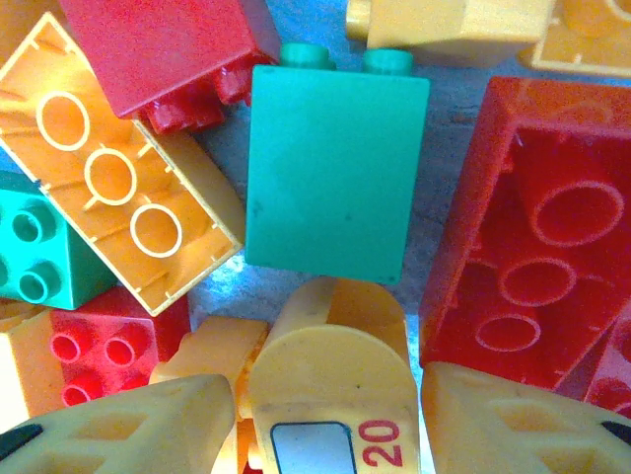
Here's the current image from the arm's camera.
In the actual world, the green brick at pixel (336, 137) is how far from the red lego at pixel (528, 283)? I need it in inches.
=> 2 inches
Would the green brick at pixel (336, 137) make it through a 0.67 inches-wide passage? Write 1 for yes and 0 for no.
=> 0
